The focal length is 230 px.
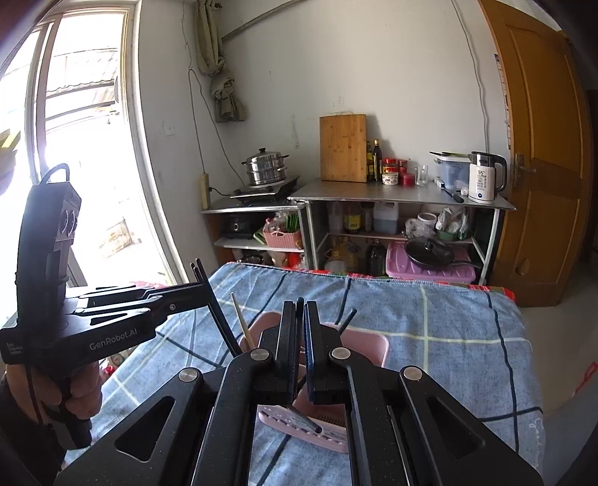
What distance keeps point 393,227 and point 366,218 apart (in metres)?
0.182

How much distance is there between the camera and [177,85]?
1.023 meters

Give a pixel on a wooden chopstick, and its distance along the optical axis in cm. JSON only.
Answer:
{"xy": [243, 322], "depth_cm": 23.7}

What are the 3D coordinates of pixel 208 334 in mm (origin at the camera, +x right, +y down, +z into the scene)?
(-178, 167, 414)

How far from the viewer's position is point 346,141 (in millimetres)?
1292

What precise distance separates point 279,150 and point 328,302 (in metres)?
1.376

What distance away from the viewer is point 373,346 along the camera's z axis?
0.211 metres

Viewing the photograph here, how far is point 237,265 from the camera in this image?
0.644m

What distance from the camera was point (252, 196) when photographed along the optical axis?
1.266 m

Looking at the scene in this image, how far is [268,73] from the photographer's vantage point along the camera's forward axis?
4.161ft

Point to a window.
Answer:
(79, 150)

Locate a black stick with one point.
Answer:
(299,305)

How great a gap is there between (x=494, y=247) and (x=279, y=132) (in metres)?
1.545

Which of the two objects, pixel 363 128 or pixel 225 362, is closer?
pixel 225 362

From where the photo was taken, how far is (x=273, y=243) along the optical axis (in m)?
1.348

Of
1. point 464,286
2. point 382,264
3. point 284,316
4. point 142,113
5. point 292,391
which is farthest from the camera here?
point 382,264

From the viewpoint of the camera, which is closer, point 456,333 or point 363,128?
point 456,333

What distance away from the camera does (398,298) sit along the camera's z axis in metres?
0.427

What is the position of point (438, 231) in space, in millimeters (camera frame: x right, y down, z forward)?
(860, -117, 1214)

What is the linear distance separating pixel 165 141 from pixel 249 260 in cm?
99.6
